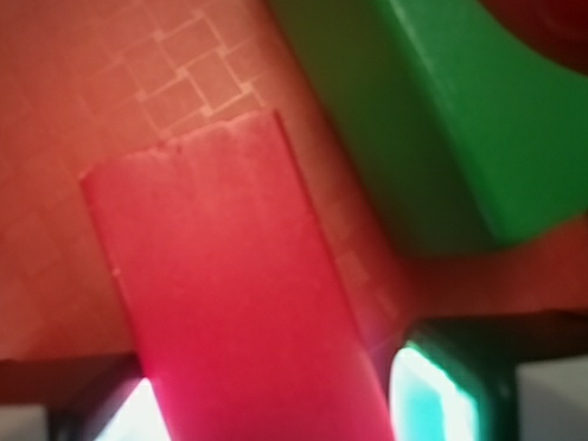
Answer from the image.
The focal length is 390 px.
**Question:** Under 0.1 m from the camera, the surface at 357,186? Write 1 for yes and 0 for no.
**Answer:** 1

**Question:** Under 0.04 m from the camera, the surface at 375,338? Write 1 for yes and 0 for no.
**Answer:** 0

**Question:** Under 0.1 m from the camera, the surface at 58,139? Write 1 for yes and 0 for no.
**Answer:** 1

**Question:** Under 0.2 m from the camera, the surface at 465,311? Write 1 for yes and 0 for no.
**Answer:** 1

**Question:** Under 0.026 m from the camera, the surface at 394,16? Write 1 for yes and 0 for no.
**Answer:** 0

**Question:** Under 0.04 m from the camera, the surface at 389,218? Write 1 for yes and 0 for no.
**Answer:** 0

